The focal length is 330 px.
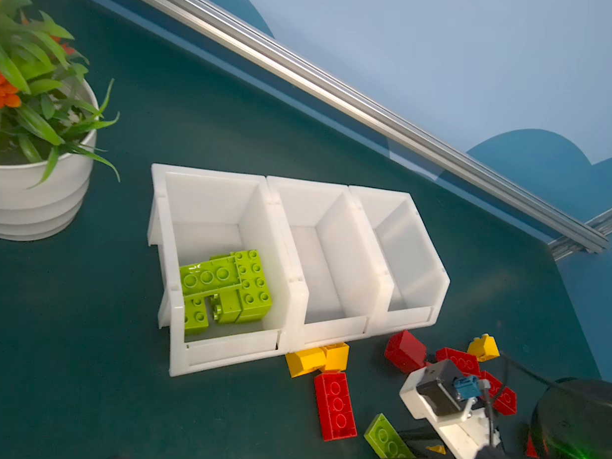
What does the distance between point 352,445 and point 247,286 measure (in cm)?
19.9

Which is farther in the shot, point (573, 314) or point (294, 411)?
point (573, 314)

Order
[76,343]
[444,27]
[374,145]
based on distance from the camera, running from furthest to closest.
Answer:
[374,145]
[444,27]
[76,343]

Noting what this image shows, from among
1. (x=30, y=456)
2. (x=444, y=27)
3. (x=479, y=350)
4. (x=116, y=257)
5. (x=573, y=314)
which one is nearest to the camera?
(x=30, y=456)

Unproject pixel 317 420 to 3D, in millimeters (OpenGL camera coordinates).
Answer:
(12, -193, -338)

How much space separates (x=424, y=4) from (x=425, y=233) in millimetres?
309

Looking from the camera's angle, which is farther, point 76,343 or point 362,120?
point 362,120

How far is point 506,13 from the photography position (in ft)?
1.756

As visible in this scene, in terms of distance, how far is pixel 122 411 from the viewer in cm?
26.2

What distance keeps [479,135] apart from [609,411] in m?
0.572

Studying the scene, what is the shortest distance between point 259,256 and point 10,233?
0.718 feet

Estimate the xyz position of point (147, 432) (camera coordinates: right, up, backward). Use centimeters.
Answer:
(-13.5, -16.1, -26.2)

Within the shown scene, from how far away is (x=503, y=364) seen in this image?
537 millimetres

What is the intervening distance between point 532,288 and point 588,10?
17.60 inches

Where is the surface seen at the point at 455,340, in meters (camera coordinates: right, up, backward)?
(0.233, -0.164, -0.511)

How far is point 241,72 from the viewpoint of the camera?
0.579 m

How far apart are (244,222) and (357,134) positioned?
1.129ft

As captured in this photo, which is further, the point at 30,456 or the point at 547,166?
the point at 547,166

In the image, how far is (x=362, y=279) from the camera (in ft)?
1.329

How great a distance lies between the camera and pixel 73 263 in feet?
1.006

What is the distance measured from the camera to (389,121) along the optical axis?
60.0 cm

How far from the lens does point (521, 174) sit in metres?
0.759

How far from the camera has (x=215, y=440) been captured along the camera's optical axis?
0.927ft
